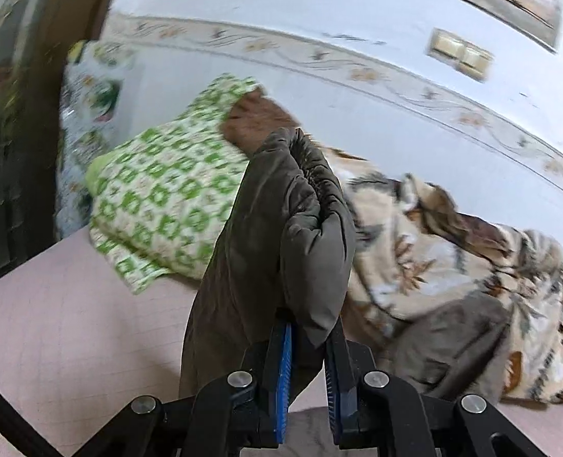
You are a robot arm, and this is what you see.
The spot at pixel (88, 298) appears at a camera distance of 49.4 cm.
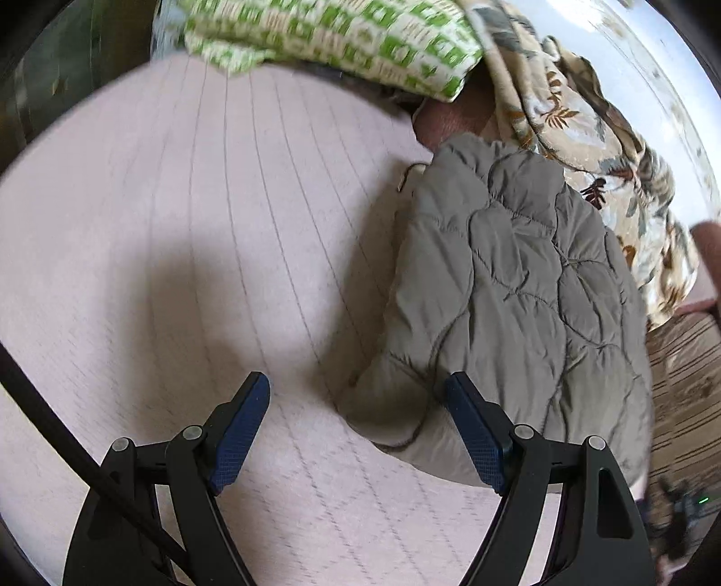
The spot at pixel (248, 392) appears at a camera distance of 9.4 cm.
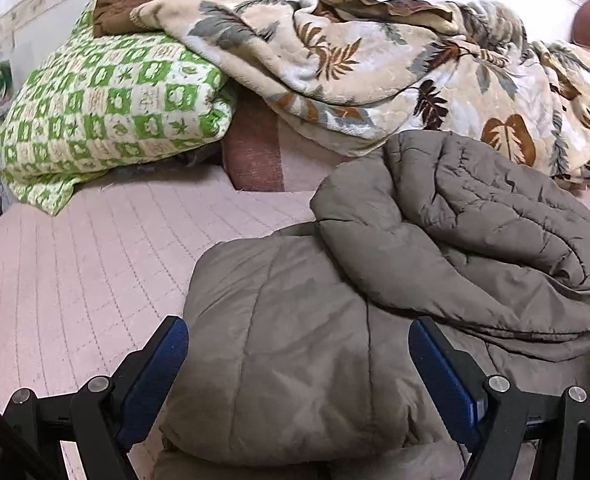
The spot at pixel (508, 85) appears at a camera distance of 40.0 cm.
